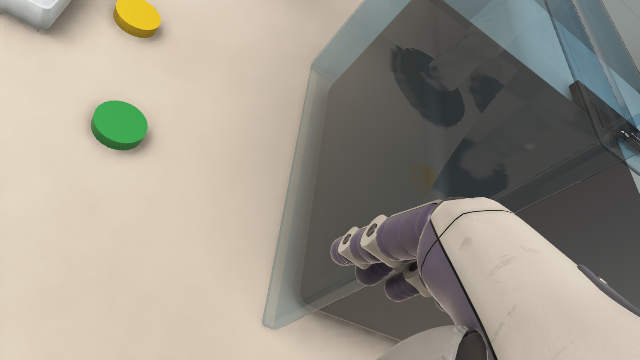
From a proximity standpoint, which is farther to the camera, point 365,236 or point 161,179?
point 161,179

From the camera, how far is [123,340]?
1.232 feet

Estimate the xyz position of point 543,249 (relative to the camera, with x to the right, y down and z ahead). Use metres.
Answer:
(0.052, 0.016, 0.105)

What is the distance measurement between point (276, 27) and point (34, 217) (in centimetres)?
45.9

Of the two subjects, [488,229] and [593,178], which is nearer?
[488,229]

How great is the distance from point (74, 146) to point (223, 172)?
15.3cm

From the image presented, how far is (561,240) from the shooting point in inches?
16.72

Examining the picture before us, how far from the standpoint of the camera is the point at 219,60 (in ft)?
1.967

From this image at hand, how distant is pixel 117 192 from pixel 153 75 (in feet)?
0.534

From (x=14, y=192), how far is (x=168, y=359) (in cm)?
19.4

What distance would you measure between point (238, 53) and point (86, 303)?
1.268 feet

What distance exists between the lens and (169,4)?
1.957 ft

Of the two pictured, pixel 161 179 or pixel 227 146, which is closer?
pixel 161 179

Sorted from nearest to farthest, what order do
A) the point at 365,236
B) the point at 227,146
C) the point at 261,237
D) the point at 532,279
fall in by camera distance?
the point at 532,279 < the point at 365,236 < the point at 261,237 < the point at 227,146

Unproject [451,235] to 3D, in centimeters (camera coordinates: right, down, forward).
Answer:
(3.5, 1.5, 12.0)

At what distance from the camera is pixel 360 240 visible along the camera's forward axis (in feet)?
0.621

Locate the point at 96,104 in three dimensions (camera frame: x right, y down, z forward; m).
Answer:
(-0.232, -0.078, 0.466)

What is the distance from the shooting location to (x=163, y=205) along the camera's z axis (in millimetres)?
454

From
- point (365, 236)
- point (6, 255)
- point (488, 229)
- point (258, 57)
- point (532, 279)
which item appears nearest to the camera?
point (532, 279)

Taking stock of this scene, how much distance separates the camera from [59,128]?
1.414ft

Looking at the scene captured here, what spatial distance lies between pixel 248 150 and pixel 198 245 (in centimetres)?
14.6

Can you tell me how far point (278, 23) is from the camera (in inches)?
28.16

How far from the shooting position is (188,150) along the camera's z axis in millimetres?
503
